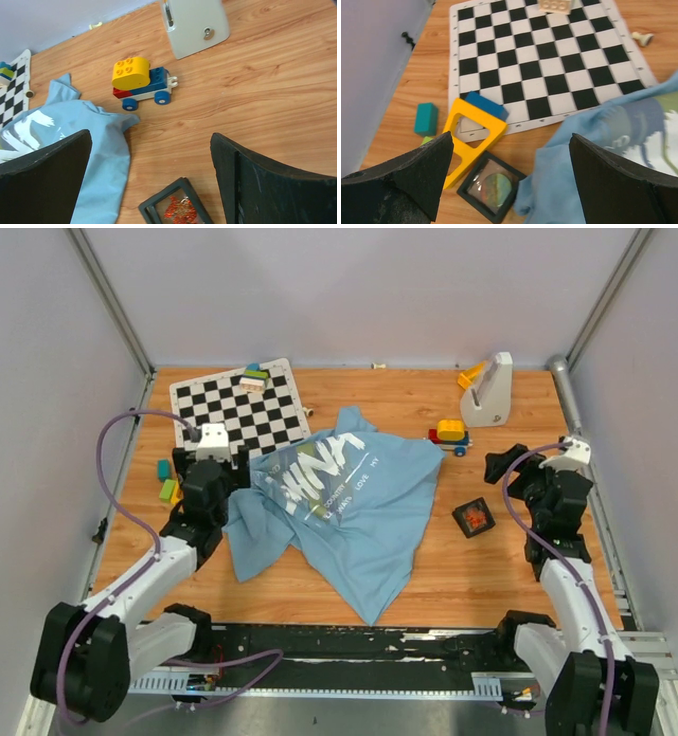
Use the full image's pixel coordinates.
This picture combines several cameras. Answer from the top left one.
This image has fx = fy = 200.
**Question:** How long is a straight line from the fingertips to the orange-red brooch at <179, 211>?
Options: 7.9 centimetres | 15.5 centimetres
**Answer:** 15.5 centimetres

